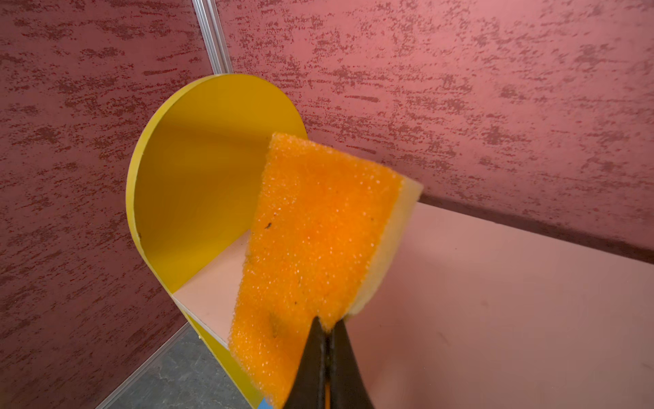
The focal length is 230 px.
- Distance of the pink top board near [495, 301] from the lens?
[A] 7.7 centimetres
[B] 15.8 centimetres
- [B]
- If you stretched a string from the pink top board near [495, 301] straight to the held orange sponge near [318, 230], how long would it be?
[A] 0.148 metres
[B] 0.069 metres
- [A]
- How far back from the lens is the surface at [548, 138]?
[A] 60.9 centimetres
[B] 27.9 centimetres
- [B]
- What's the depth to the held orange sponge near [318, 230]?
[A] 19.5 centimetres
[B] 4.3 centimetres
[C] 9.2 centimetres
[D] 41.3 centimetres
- [C]
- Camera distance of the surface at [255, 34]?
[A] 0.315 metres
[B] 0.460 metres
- [B]
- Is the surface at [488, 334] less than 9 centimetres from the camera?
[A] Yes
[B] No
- [B]
